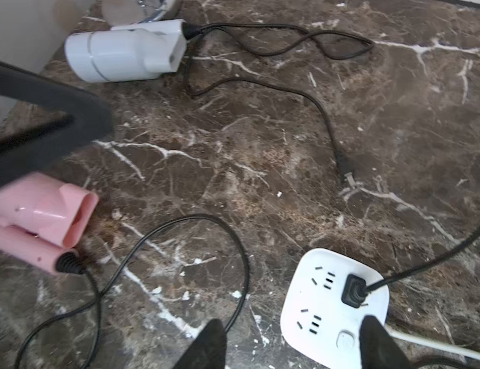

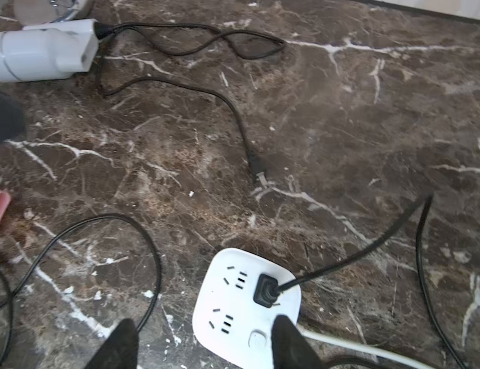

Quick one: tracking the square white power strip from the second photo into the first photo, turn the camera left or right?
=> right
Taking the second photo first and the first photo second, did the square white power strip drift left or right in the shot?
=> right
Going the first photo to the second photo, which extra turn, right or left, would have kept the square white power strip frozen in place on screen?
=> left
